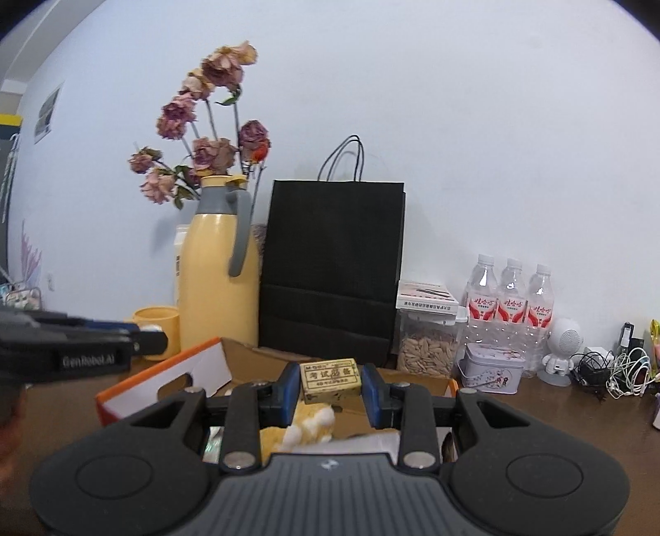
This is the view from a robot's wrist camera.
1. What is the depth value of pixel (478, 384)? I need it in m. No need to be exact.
0.46 m.
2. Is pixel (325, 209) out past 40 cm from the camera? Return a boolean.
True
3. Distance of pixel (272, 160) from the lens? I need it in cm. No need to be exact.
64 cm.
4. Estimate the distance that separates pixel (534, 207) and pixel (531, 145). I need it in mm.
134 mm.
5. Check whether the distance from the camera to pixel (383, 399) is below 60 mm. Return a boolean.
False
